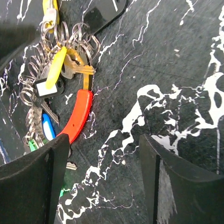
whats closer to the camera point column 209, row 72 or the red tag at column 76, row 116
Point column 209, row 72
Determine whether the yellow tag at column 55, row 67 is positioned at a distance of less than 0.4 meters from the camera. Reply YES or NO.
YES
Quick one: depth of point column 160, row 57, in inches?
5.8 inches
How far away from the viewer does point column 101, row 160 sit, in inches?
7.8 inches
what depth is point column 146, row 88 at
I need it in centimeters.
15.7 centimeters
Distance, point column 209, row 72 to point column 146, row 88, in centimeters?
4.6 centimeters
